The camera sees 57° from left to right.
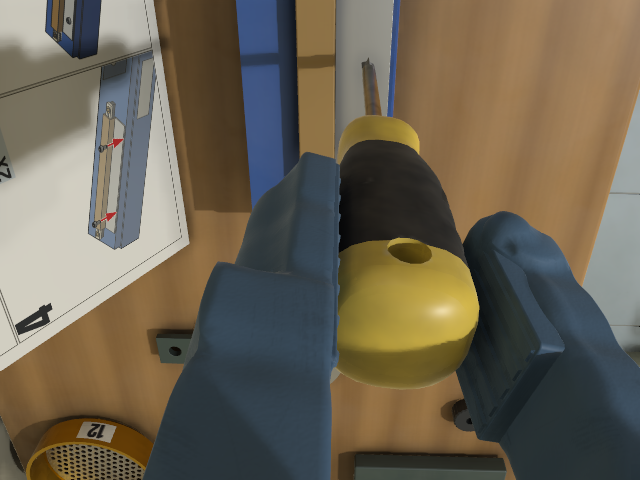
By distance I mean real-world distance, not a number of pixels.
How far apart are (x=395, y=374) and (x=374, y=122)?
0.303 feet

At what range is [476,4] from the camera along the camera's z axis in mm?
345

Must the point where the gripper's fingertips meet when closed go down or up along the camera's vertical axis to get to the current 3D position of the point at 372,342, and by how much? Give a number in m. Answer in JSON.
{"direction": "down", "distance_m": 0.026}

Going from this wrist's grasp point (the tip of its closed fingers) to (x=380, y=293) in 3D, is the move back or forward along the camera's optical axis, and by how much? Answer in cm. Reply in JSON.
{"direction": "back", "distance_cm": 4.1}

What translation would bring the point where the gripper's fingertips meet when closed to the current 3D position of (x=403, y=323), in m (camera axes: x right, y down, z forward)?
(0.014, 0.022, -0.041)

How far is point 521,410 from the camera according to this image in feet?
0.38

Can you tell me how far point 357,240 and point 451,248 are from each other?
0.02 metres

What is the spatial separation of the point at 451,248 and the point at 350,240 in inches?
0.82

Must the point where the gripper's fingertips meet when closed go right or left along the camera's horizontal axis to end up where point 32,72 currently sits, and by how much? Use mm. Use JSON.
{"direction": "left", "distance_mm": 144}

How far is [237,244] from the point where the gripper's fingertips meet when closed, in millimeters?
298

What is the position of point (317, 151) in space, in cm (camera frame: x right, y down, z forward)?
(-0.1, -4.8, 32.2)

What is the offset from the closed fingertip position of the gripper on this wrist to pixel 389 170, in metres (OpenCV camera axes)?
(0.016, -0.011, -0.003)

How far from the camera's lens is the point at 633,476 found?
8.7cm

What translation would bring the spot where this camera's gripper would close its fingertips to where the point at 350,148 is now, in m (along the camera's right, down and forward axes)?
(0.008, -0.021, 0.022)

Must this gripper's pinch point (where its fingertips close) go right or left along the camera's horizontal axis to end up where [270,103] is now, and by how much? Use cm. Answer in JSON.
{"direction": "left", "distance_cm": 2.8}

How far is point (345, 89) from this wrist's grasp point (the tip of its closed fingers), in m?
0.18

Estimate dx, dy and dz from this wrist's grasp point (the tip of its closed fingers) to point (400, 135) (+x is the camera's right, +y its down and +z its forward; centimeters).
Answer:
(2.3, -2.6, 2.9)

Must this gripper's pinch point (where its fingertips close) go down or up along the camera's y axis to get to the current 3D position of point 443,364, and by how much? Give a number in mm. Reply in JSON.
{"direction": "down", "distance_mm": 31}

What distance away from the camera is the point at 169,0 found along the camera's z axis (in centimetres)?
35.0

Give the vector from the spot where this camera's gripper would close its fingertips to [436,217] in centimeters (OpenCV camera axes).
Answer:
(2.4, 0.1, -2.0)
